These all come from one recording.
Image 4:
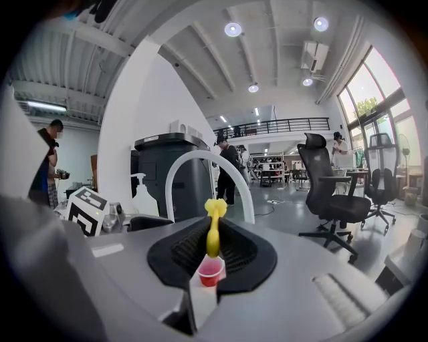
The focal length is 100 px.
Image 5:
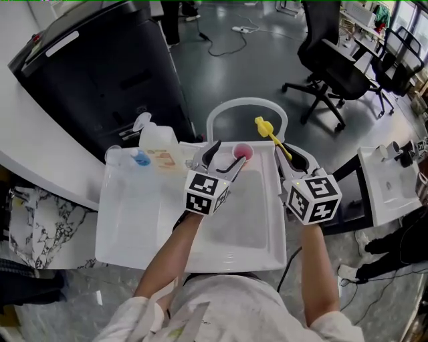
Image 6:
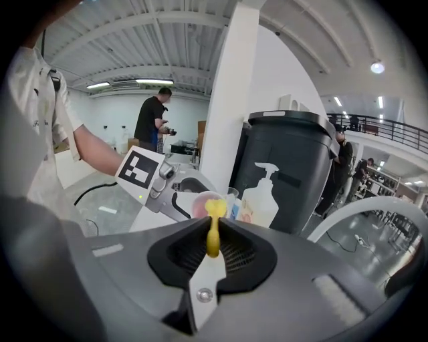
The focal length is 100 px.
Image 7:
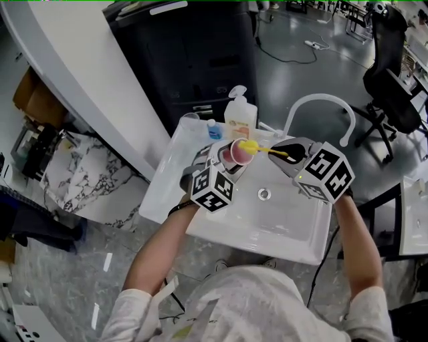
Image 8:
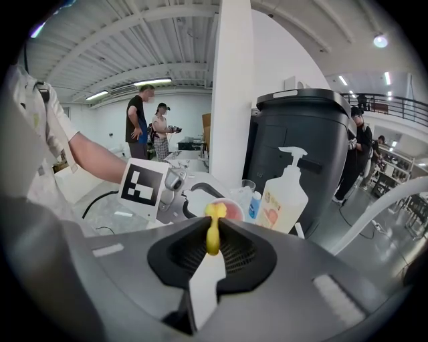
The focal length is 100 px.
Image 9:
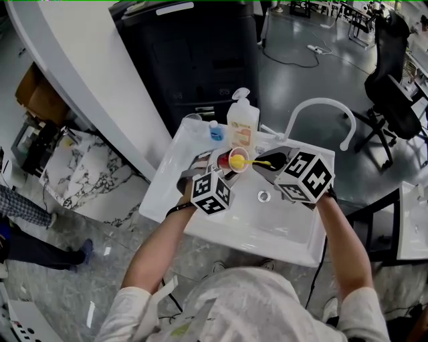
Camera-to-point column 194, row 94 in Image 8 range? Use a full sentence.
Measured from the camera, point column 194, row 94 in Image 8 is 303 cm away.
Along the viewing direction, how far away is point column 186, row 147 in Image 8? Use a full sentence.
The z-distance from the camera to point column 186, row 147 in Image 8 is 162 cm.
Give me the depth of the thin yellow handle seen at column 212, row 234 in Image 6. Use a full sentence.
The camera is separated from the thin yellow handle seen at column 212, row 234 in Image 6 by 9 cm.
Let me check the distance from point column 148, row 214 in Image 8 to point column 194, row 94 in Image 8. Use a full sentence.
Measured in 3D, the distance from point column 148, row 214 in Image 8 to point column 194, row 94 in Image 8 is 400 cm.
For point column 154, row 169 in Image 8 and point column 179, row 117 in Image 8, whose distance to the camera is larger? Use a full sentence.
Comparing point column 179, row 117 in Image 8 and point column 154, row 169 in Image 8, the more distant object is point column 179, row 117 in Image 8.
